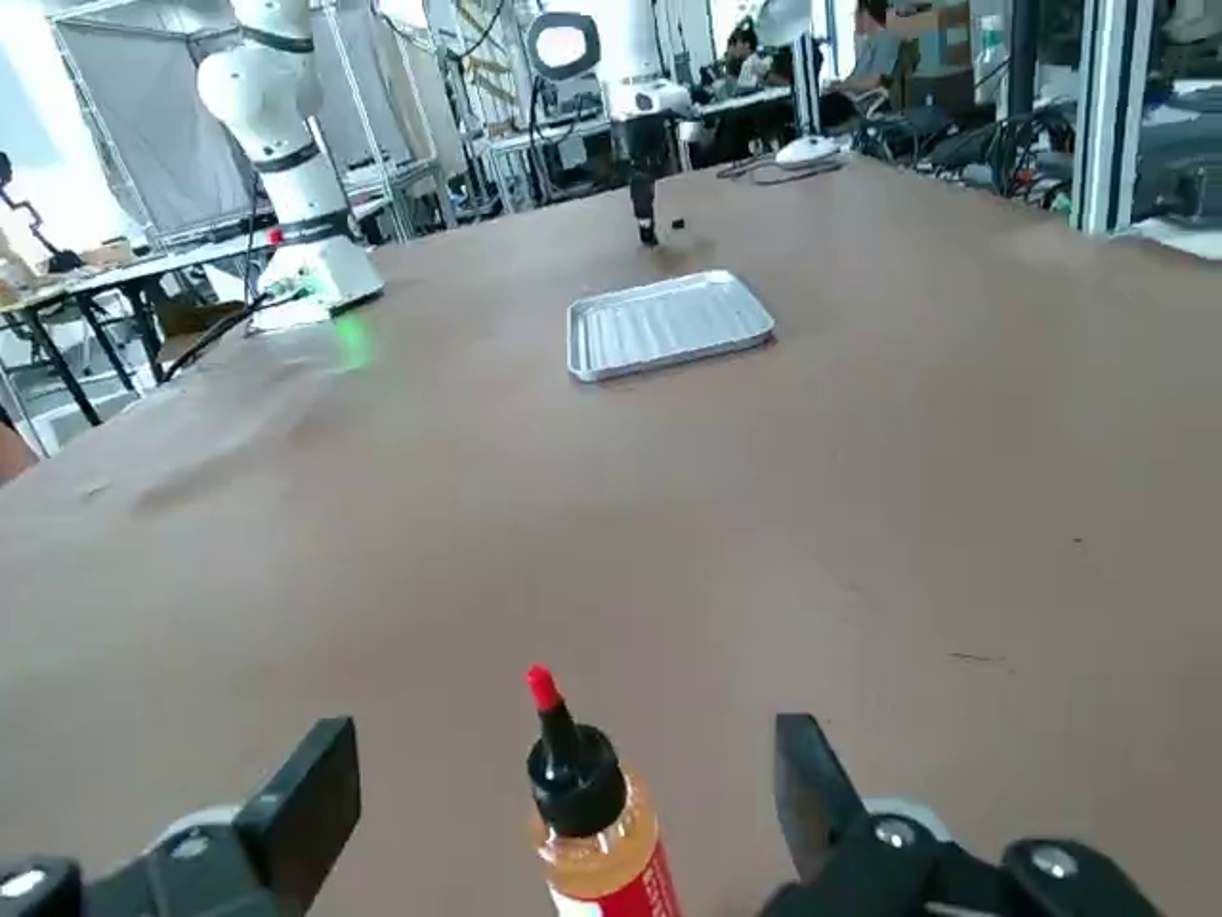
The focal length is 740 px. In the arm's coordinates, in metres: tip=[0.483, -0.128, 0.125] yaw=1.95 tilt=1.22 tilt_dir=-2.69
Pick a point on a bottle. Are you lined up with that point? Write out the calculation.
Bottle: at (596, 835)
Going straight down, the gripper lands at: (620, 860)
Gap right in the image ≈ -0.005 m
Gap up in the image ≈ 0.003 m
Image right, in the arm's axes = (cos(yaw), sin(yaw)) = (cos(1.95), sin(1.95)) = (-0.370, 0.929)
Image up, in the arm's axes = (-sin(yaw), cos(yaw)) = (-0.929, -0.370)
Move = gap right × image right + gap up × image up = -0.005 × (-0.370, 0.929) + 0.003 × (-0.929, -0.370) = (-0.001, -0.006) m
New position = tip + move = (0.483, -0.128) + (-0.001, -0.006) = (0.482, -0.134) m
Length of the move = √((-0.001)² + (-0.006)²) = 0.006 m
Lined up (within 0.02 m)? 0.006 < 0.02, so yes
